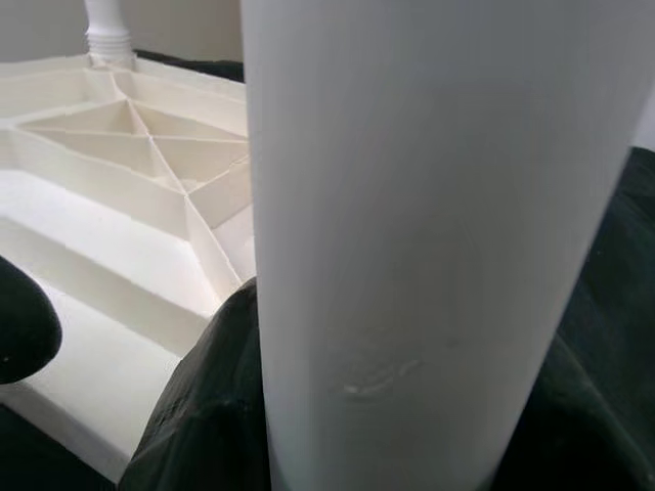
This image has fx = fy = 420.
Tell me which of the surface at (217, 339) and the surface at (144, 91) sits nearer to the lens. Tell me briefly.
The surface at (217, 339) is closest.
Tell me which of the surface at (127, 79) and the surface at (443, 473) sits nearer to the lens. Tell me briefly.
The surface at (443, 473) is closest.
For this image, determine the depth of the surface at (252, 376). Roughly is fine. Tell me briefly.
Its depth is about 60 millimetres.
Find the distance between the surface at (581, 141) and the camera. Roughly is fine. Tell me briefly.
I'd say 47 millimetres.
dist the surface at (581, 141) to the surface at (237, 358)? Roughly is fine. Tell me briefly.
Just about 54 millimetres.
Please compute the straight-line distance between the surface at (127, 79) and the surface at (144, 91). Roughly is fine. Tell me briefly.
33 millimetres
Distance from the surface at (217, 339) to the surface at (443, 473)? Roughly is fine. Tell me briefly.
It's about 38 millimetres.
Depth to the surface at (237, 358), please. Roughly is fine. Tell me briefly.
That's 62 millimetres.
